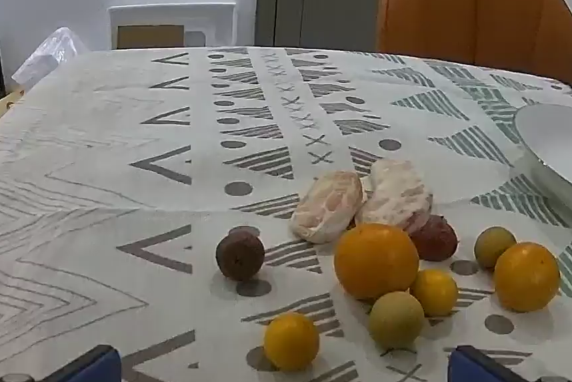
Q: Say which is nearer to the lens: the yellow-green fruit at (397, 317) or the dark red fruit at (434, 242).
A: the yellow-green fruit
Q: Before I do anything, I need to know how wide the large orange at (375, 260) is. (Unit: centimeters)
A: about 4.2cm
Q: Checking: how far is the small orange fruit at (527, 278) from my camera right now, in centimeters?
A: about 24.3cm
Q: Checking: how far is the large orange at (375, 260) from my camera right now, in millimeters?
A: about 238mm
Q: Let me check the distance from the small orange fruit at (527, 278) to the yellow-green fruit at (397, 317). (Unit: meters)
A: about 0.081m
